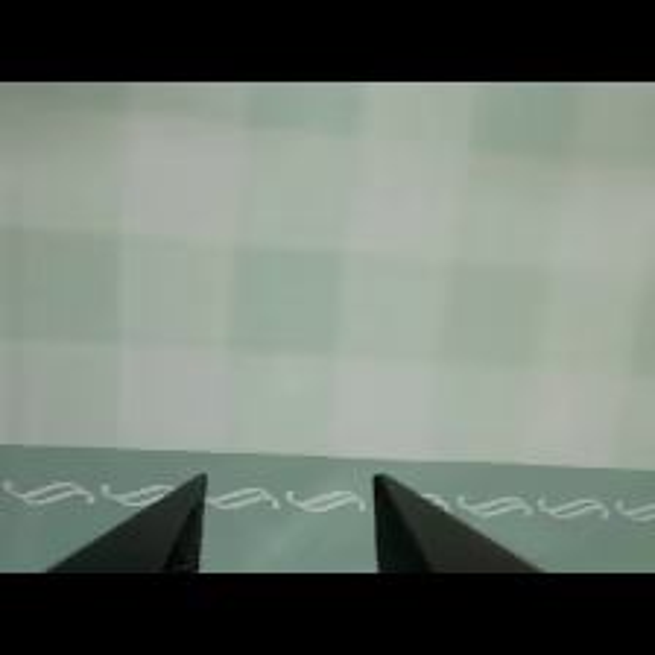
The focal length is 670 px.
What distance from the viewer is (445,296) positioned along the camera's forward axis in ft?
0.892

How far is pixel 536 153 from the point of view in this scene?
0.854 ft

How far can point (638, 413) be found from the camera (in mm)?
297

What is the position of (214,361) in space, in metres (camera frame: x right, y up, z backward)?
(-0.028, 0.001, -0.265)

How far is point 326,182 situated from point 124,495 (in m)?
0.148

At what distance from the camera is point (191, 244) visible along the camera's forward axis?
252 millimetres

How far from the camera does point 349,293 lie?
0.266 metres

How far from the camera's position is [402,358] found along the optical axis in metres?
0.276

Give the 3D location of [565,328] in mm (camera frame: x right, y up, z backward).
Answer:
(118, 15, -282)

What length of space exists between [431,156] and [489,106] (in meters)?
0.028

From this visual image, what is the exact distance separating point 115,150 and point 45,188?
0.029 meters

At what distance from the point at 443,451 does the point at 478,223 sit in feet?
0.317

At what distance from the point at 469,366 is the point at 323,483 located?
0.079 m

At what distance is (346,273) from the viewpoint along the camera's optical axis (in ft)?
0.865

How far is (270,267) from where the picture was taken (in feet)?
0.848

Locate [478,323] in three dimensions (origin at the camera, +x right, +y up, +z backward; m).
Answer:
(0.080, 0.017, -0.276)

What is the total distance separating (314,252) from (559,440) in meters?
0.138

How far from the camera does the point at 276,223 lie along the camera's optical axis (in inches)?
10.03
